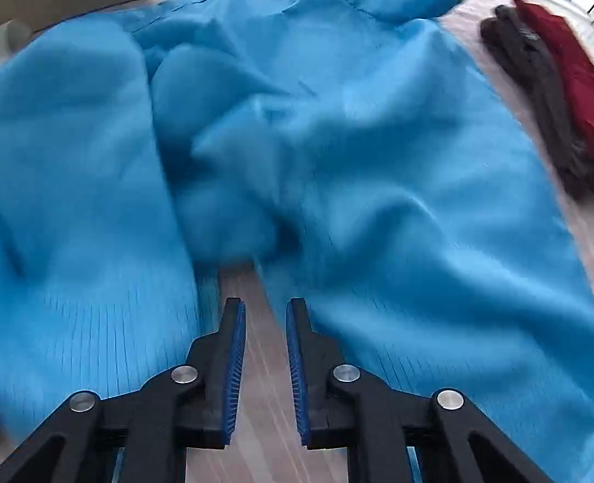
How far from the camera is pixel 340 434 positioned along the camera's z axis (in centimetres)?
6.7

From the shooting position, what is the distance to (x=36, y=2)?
0.810 ft

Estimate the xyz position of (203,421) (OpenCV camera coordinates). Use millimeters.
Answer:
(-20, 40, 66)

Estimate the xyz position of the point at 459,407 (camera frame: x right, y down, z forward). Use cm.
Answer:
(3.9, 4.0, 6.7)

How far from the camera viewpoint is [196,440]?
0.065 meters

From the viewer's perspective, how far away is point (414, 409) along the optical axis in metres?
0.072

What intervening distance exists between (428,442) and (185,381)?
61 millimetres

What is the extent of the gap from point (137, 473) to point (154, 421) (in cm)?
1.5

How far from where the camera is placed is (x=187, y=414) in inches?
2.64

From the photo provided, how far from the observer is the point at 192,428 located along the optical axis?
64 millimetres

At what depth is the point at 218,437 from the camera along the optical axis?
65 mm

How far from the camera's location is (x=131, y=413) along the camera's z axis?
6.5 cm

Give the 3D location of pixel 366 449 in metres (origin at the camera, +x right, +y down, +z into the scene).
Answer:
(0.014, 0.041, 0.056)

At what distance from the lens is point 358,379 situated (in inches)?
3.03
